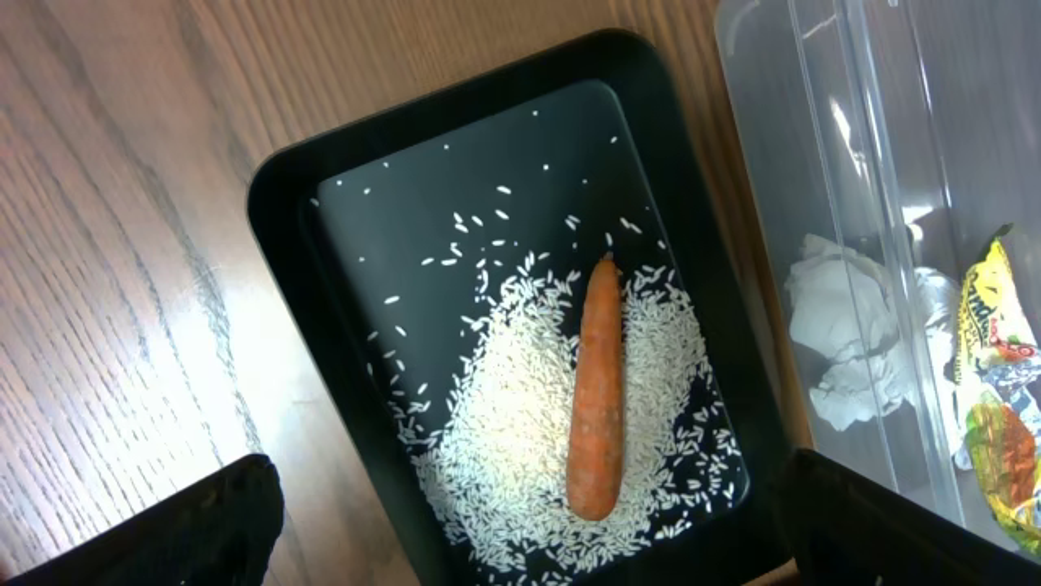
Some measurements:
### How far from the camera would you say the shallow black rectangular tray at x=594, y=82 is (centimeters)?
roughly 26.1 cm

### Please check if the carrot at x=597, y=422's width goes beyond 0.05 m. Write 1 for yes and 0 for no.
0

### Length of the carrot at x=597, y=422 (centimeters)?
roughly 12.8 cm

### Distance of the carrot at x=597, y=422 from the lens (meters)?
roughly 0.255 m

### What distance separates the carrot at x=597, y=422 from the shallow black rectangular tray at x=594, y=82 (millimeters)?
roughly 167 mm

